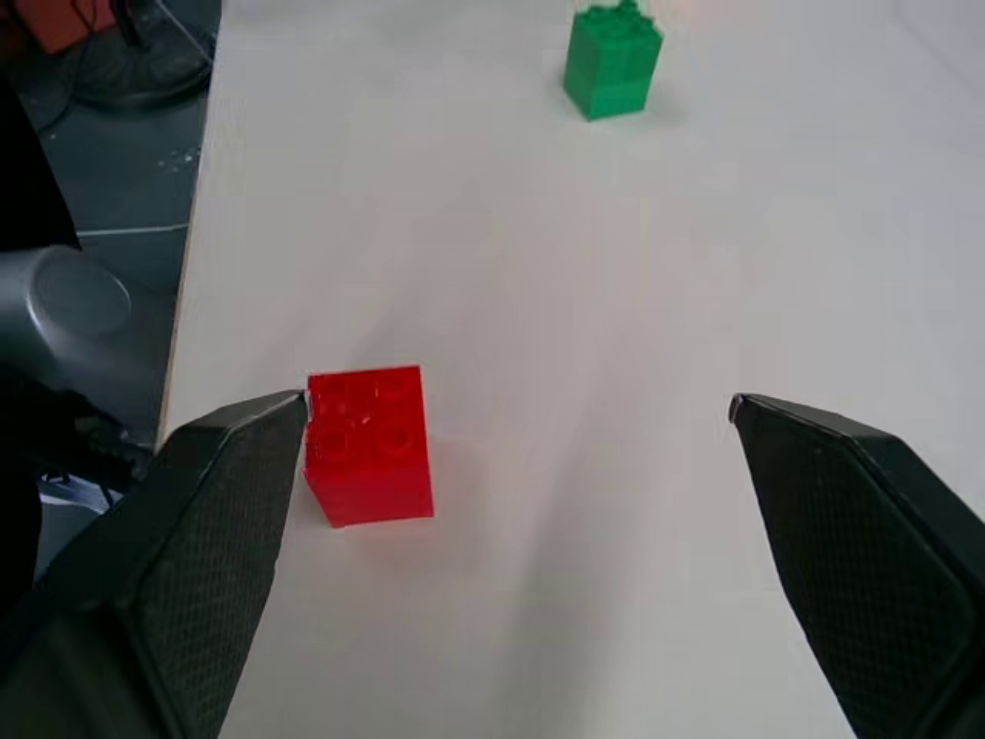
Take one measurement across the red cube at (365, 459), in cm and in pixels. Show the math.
Actual span: about 4.3 cm
Opposite edges: (358, 371), (371, 521)
Span in the image = sqrt((371 - 358)^2 + (521 - 371)^2) = 151 px
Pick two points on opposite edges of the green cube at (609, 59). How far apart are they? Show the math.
Actual span: about 4.1 cm
Opposite edges: (568, 51), (654, 68)
Span in the image = sqrt((654 - 568)^2 + (68 - 51)^2) = 88 px
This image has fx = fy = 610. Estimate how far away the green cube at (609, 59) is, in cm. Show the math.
Depth = focal length * actual span / span in the image = 610 * 4.1 / 88 = 28.4 cm
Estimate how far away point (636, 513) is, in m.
0.180
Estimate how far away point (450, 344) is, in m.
0.214
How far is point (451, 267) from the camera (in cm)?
23.4
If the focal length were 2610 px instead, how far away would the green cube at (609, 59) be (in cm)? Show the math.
Depth = focal length * actual span / span in the image = 2610 * 4.1 / 88 = 121.6 cm
